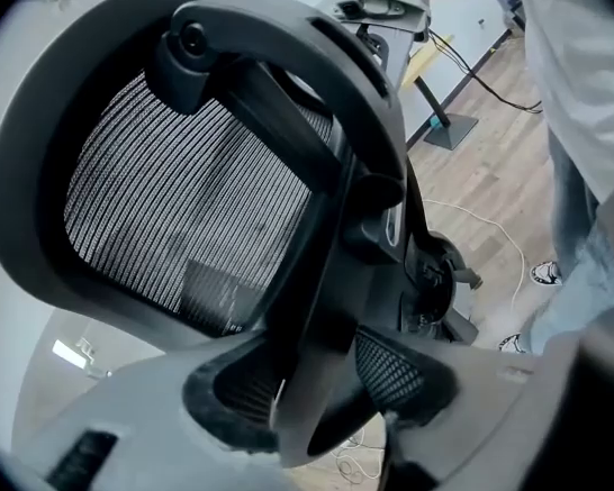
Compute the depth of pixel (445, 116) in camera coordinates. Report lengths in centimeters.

About 99.2 cm.

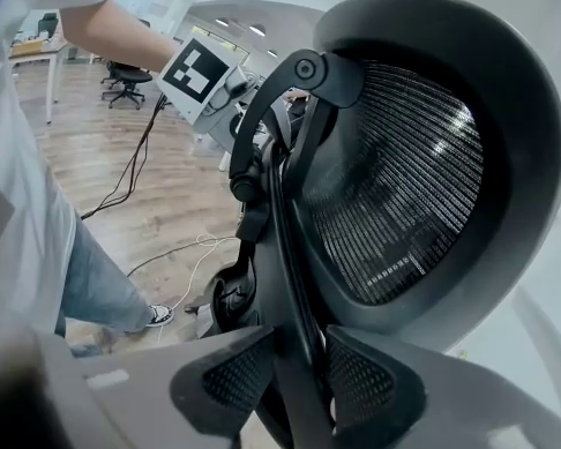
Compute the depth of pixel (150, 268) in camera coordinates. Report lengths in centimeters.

About 96.4 cm.

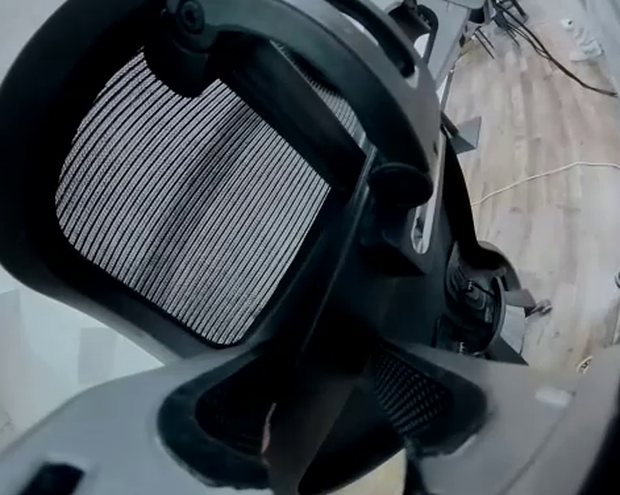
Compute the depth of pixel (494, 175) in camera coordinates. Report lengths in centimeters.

About 97.3 cm.

